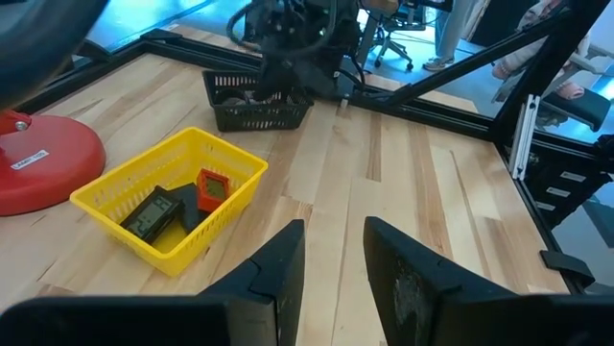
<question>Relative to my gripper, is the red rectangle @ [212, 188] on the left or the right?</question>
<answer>Left, no doubt.</answer>
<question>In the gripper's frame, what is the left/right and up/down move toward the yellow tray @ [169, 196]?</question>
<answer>Move the gripper 156 mm to the left and 74 mm down.</answer>
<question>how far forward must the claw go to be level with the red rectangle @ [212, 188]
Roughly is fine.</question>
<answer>Approximately 226 mm.</answer>
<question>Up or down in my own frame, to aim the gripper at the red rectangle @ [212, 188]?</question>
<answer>The gripper should go down.</answer>
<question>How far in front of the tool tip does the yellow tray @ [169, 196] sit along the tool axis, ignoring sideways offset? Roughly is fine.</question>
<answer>Roughly 197 mm ahead of the tips.</answer>
